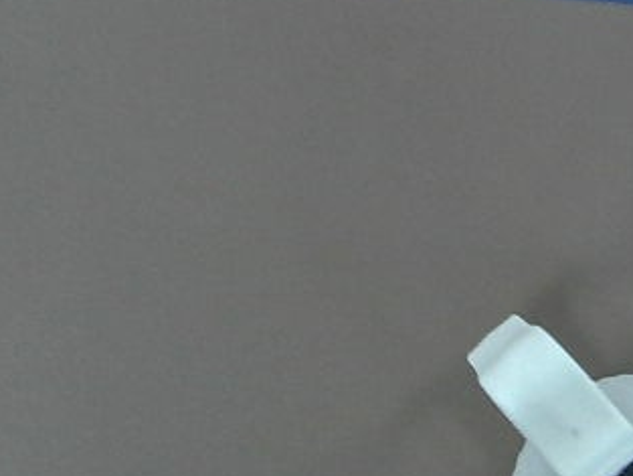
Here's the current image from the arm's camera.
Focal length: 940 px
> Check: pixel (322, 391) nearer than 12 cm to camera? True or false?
False.
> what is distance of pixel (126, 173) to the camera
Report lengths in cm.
Approximately 28.7 cm.
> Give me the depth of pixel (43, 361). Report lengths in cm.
Approximately 28.8 cm.
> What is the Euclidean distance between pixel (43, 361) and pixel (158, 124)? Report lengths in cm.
Approximately 7.7 cm.
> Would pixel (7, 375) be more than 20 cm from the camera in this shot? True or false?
True.
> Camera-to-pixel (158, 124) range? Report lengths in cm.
Approximately 28.6 cm.
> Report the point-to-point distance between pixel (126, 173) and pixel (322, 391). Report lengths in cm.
Approximately 8.7 cm.
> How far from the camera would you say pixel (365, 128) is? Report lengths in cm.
Approximately 27.9 cm.
